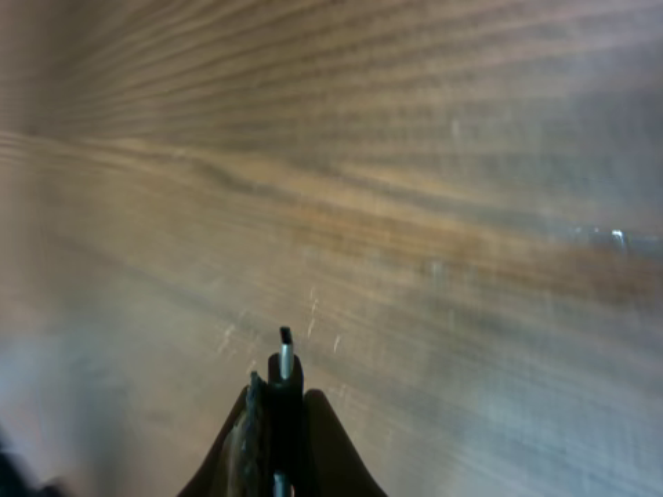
**Which is closer: the surface at 202,76, the surface at 488,116?**
the surface at 488,116

**Please determine how far apart the surface at 202,76 and the surface at 622,122 are. No need to be exact. Spell it out.**
fifteen centimetres

**Could you check if the surface at 622,122 is closer to the camera than 20 centimetres?**
yes

**I'd like the distance from the camera to the surface at 112,40. No need to be exact. Spell it out.**
twenty-two centimetres

**I'm trying to tell which is farther from the camera, the surface at 455,236 or the surface at 55,75.**
the surface at 55,75

**Quick one: depth of the surface at 116,37? No need to be exact. Spell it out.**
twenty-two centimetres

